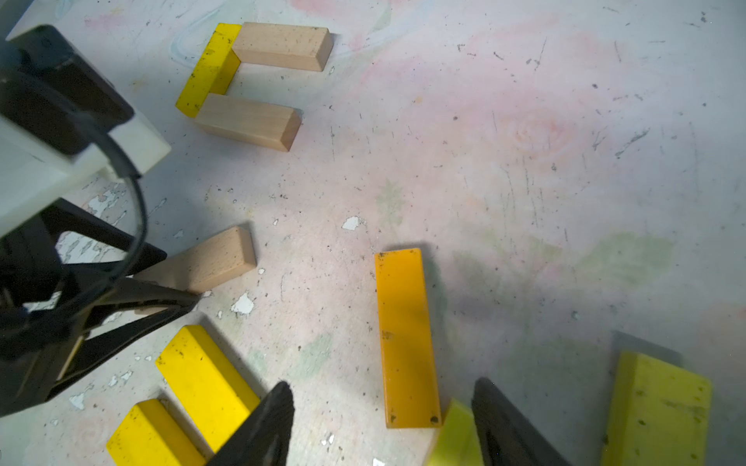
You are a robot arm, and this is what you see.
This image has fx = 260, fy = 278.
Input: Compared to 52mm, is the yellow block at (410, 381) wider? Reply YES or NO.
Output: NO
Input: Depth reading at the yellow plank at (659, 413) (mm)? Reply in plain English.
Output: About 120mm.
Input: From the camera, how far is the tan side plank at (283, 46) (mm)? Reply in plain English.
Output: Its depth is about 230mm.
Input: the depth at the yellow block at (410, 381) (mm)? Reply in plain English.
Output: 143mm or so.
